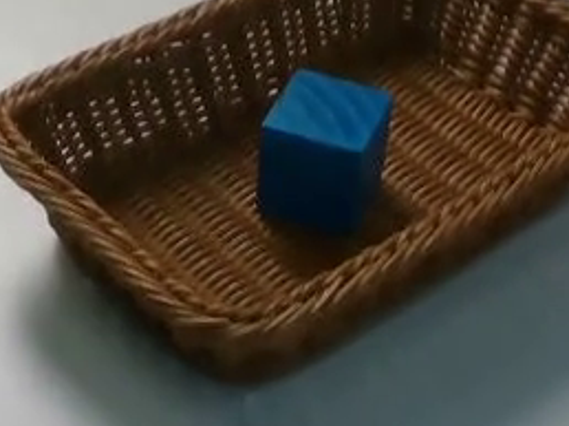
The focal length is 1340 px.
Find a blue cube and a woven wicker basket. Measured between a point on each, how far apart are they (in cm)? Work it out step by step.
Blue cube: at (325, 129), depth ≈ 61.5 cm
Woven wicker basket: at (512, 84), depth ≈ 72.2 cm
Difference in the image plane ≈ 11.2 cm
Depth difference = 72.2 - 61.5 = 10.7 cm
Straight-line distance = √(difference in the image plane² + depth difference²) = √(11.2² + 10.7²) = 15.5 cm
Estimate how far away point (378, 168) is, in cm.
64.2
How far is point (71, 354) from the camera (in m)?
0.595
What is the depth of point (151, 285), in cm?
53.6
